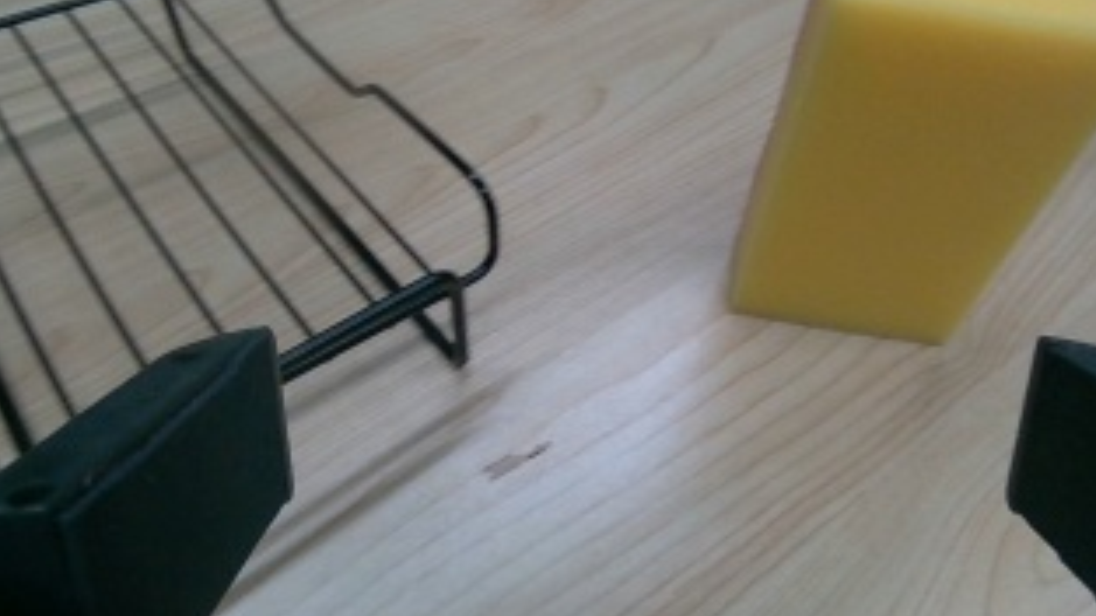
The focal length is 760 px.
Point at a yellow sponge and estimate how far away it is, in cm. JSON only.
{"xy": [975, 47], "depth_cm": 16.3}
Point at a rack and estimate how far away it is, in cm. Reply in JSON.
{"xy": [124, 187], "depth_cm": 26.1}
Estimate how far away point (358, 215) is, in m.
0.259
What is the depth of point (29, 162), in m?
0.266
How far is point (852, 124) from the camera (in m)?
0.182
